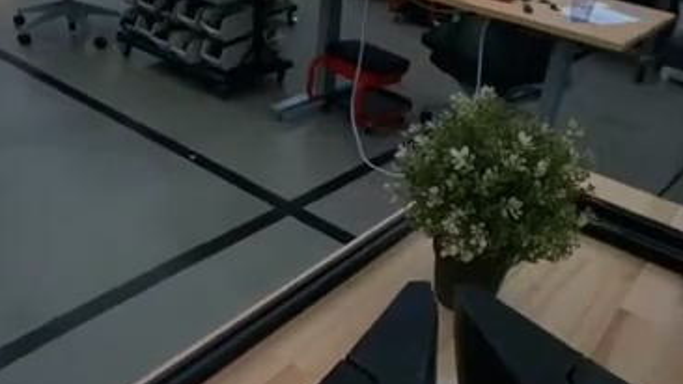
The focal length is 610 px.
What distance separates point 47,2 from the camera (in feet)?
14.852

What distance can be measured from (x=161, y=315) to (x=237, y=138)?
50.22 inches

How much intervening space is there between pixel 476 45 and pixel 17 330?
6.732 feet

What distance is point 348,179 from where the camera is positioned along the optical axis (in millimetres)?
2758

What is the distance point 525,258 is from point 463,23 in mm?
2393

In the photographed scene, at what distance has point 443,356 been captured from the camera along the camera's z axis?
557mm

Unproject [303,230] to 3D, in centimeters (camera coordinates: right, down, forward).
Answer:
(-14.5, 15.2, 238.9)

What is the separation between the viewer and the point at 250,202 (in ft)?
8.343

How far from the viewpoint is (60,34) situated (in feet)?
13.556

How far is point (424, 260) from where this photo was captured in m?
0.714

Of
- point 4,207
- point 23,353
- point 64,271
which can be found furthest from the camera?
point 4,207

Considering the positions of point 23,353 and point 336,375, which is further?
point 23,353

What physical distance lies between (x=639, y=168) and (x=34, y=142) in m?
2.969

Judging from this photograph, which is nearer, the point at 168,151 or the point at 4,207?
the point at 4,207

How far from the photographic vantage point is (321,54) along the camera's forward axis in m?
3.382

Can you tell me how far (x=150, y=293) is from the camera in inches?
79.76

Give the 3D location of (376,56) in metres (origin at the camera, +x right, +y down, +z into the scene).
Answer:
(0.190, -0.717, 3.238)

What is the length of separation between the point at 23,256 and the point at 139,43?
1.899 m

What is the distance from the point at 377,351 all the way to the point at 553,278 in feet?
2.191

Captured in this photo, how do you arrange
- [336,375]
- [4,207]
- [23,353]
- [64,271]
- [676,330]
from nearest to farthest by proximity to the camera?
[336,375] < [676,330] < [23,353] < [64,271] < [4,207]

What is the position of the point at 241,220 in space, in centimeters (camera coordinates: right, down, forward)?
(-38.9, 11.7, 242.9)

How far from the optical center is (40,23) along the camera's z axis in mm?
4178
